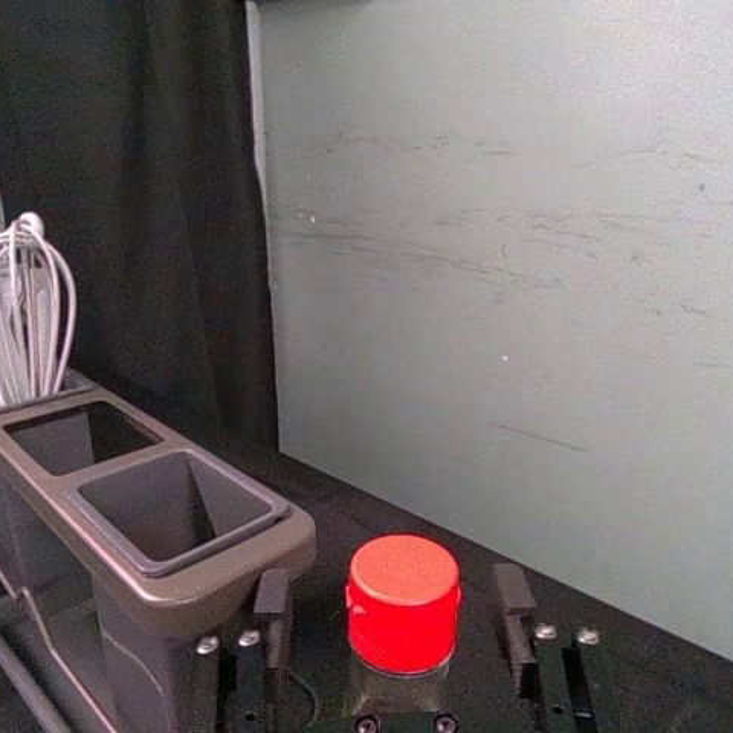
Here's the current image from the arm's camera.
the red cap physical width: 25 mm.
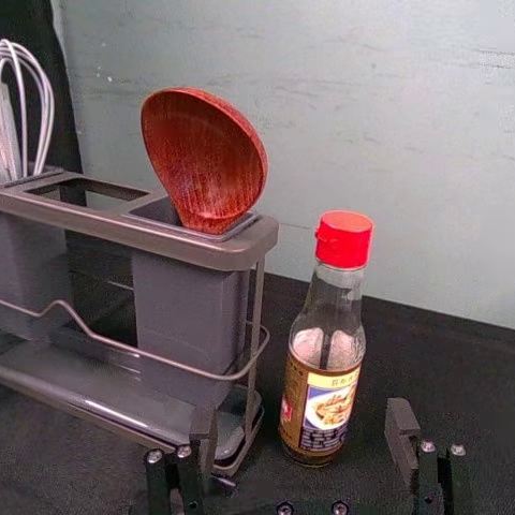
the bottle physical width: 45 mm.
